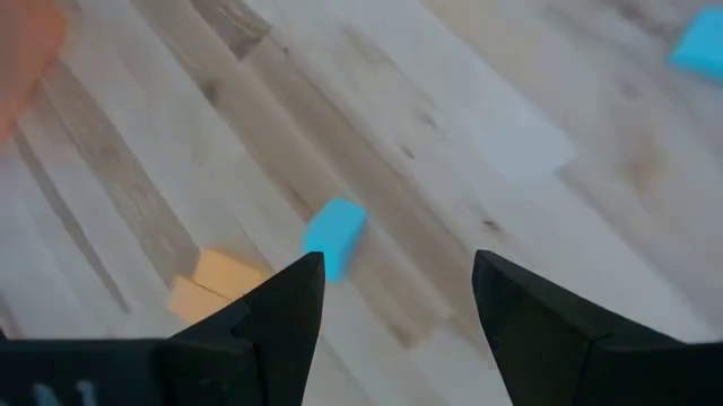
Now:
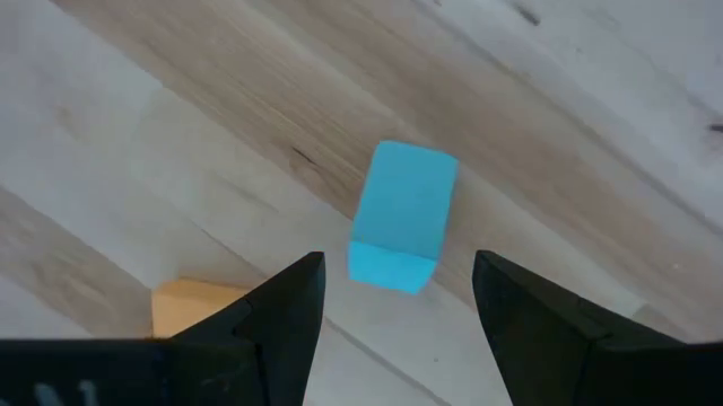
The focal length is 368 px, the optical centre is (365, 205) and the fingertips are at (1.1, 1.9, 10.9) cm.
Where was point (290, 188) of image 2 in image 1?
[288, 211]
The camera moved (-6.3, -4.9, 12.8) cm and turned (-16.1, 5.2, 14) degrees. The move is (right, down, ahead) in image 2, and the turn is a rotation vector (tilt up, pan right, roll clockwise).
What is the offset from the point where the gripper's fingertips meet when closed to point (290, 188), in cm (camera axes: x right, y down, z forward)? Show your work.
Same point in image 1: (288, 211)
Lens distortion: small
Corrected for the turn = (288, 211) rotated by (16.1, -5.2, -14) degrees = (241, 129)
Parallax in y = 129 − 188 = -59 px
Pixels from centre = 129 − 205 = -76 px
Depth = (focal length × move down − pixels from centre × move ahead) ÷ parallax = (368 × (-4.9) − (-76) × 12.8) ÷ (-59) = (-1803.2 − (-972.8)) ÷ (-59) = -830.4 ÷ (-59) = 14.1 cm
Right of the camera = (x − centre x) × depth ÷ focal length = (290 − 365) × 14.1 ÷ 368 = -2.9 cm
Down from the camera = (y − centre y) × depth ÷ focal length = (188 − 205) × 14.1 ÷ 368 = -0.7 cm
From the fingertips = (right, down, depth) − fingertips = (-2.9, -0.7, 14.1) − (1.1, 1.9, 10.9) = (-4.0, -2.6, 3.2) cm
Would the fingertips close on that exact spot? no
